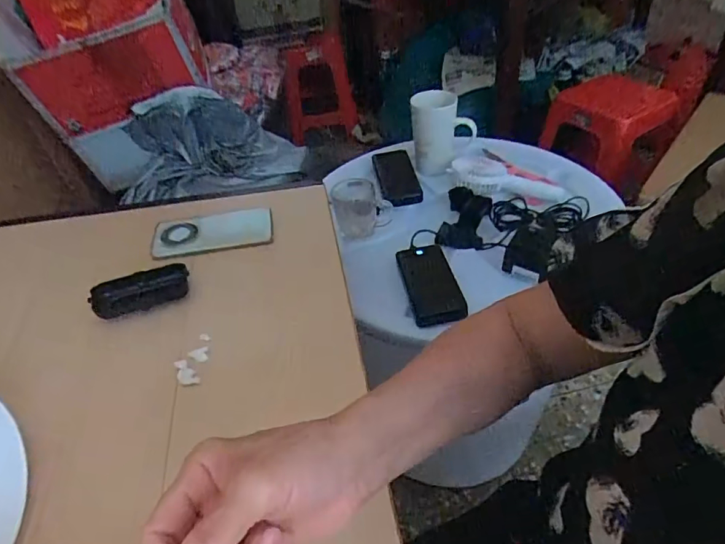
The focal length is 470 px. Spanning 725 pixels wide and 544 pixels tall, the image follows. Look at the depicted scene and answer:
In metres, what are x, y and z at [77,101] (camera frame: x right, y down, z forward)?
(-0.653, -0.392, 1.086)

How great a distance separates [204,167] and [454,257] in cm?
75.1

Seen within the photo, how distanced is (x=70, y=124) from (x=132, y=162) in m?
0.159

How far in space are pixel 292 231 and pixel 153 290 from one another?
0.231m

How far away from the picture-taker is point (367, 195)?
845 mm

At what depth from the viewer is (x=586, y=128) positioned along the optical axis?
71.28 inches

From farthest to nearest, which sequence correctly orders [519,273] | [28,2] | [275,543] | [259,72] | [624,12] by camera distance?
[624,12] → [259,72] → [28,2] → [519,273] → [275,543]

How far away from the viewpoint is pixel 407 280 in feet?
2.282

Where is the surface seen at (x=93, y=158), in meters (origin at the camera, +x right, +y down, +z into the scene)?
(-0.690, -0.292, 1.214)

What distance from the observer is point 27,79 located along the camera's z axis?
40.46 inches

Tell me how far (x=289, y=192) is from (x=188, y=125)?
600mm

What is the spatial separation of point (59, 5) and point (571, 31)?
2101mm

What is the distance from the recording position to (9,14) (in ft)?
3.712

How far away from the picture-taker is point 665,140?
65.99 inches

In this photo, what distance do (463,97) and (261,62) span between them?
2.858ft

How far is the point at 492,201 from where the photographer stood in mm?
851

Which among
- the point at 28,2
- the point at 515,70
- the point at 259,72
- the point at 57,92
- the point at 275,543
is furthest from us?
the point at 515,70

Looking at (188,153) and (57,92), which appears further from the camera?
(188,153)

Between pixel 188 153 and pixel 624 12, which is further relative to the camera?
pixel 624 12

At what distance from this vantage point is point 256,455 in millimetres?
247

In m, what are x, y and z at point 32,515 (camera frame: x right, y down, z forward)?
(-0.287, 0.211, 0.412)

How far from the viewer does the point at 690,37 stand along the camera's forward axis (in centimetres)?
209.4

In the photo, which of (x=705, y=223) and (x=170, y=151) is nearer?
(x=705, y=223)
